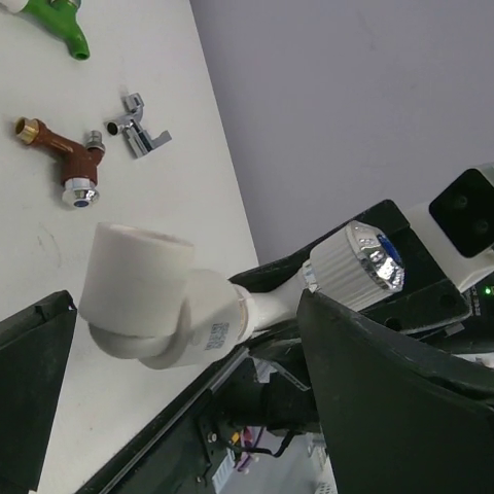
Input: If grasping right here misses the green faucet near (57, 14), should the retry be further to the left or right in the camera view?
Output: left
Input: Sweeping left in the camera image, does the gripper travel away from or toward the green faucet near (57, 14)?
Output: toward
